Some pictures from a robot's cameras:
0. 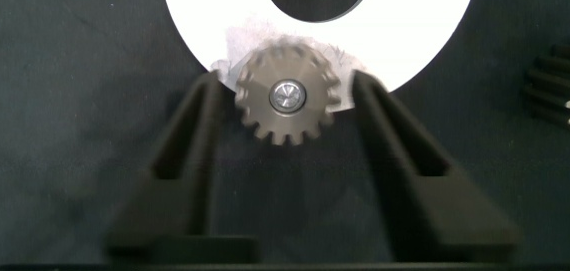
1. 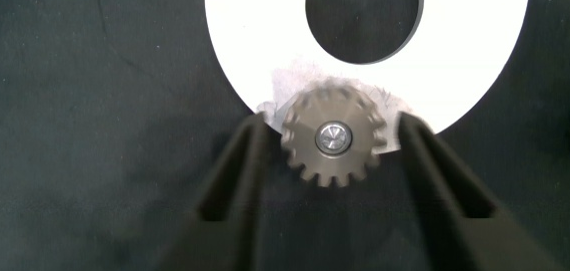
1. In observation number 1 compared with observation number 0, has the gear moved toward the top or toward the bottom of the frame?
Toward the bottom
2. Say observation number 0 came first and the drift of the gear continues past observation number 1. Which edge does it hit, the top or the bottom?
The bottom
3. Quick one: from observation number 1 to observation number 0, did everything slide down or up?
Up
